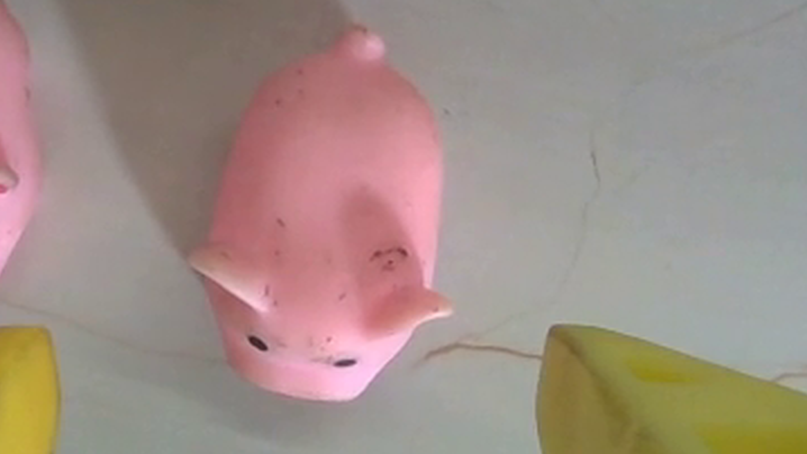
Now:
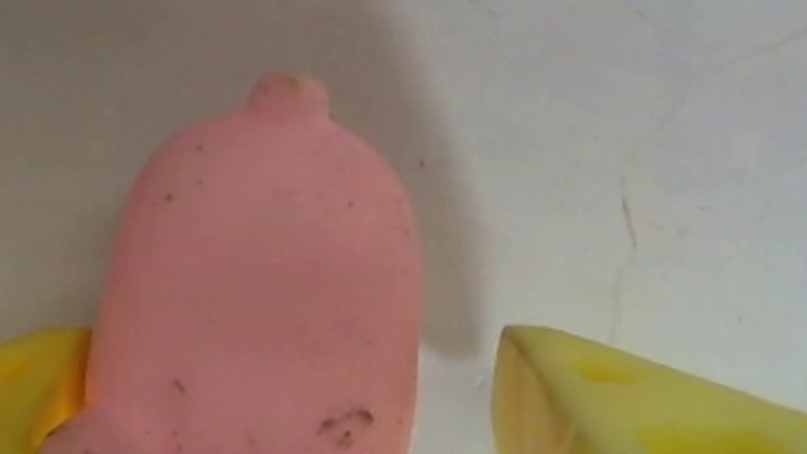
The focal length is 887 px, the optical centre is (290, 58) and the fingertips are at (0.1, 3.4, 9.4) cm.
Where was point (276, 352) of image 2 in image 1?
[346, 204]
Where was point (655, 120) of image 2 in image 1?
[617, 94]
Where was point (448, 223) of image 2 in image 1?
[463, 157]
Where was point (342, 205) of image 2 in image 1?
[394, 114]
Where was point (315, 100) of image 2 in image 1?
[377, 48]
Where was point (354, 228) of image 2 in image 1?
[401, 129]
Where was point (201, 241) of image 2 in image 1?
[299, 130]
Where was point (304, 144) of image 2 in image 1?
[370, 74]
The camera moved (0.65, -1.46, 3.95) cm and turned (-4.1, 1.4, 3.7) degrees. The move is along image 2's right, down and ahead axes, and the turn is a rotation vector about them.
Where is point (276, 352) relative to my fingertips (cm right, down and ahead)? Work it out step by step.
Same point in image 1: (346, 204)
Lens distortion: small
Without the rotation = (346, 204) rotated by (4.1, -1.4, -3.7) degrees = (331, 136)
Disparity in y = 136 - 352 = -216 px
Pixels from centre = 136 - 58 = 78 px
Depth = (focal length * move down - pixels from centre * move ahead) / disparity = (887 * (-1.46) - 78 * 3.95) / (-216) = (-1295.02 - 308.1) / (-216) = -1603.12 / (-216) = 7.4 cm
Right of the camera = (x - centre x) * depth / focal length = (276 - 290) * 7.4 / 887 = -0.1 cm
Down from the camera = (y - centre y) * depth / focal length = (352 - 58) * 7.4 / 887 = 2.5 cm
From the fingertips = (right, down, depth) - fingertips = (-0.1, 2.5, 7.4) - (0.1, 3.4, 9.4) = (-0.2, -0.9, -2.0) cm
Between the fingers? maybe
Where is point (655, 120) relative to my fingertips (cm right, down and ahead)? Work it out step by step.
Same point in image 1: (617, 94)
Lens distortion: small
Without the rotation = (617, 94) rotated by (4.1, -1.4, -3.7) degrees = (592, 10)
Disparity in y = 10 - 120 = -110 px
Pixels from centre = 10 - 58 = -48 px
Depth = (focal length * move down - pixels from centre * move ahead) / disparity = (887 * (-1.46) - (-48) * 3.95) / (-110) = (-1295.02 - (-189.6)) / (-110) = -1105.42 / (-110) = 10.0 cm
Right of the camera = (x - centre x) * depth / focal length = (655 - 290) * 10.0 / 887 = 4.1 cm
Down from the camera = (y - centre y) * depth / focal length = (120 - 58) * 10.0 / 887 = 0.7 cm
From the fingertips = (right, down, depth) - fingertips = (4.1, 0.7, 10.0) - (0.1, 3.4, 9.4) = (4.0, -2.7, 0.6) cm
Between the fingers? no
